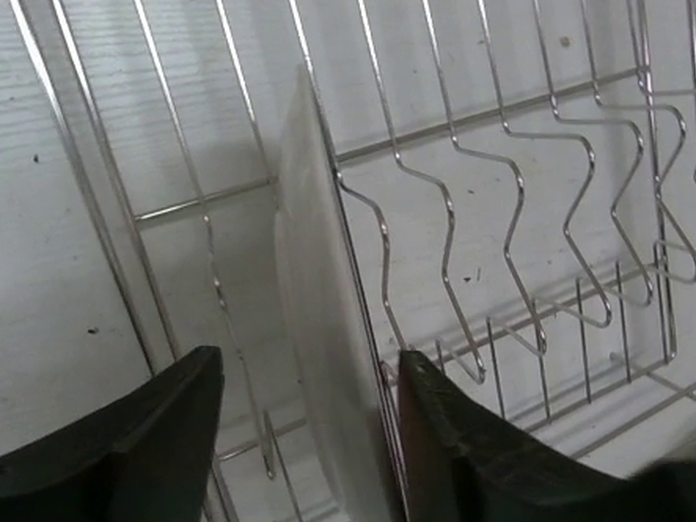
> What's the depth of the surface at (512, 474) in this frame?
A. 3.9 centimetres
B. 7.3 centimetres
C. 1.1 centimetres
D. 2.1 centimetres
B
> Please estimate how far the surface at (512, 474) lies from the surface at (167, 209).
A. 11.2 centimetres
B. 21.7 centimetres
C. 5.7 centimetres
B
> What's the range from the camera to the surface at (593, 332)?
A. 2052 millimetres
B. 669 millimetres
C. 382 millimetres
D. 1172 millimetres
C
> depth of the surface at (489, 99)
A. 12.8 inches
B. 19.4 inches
A
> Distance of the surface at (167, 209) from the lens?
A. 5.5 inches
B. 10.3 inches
B
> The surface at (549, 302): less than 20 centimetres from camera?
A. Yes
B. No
B
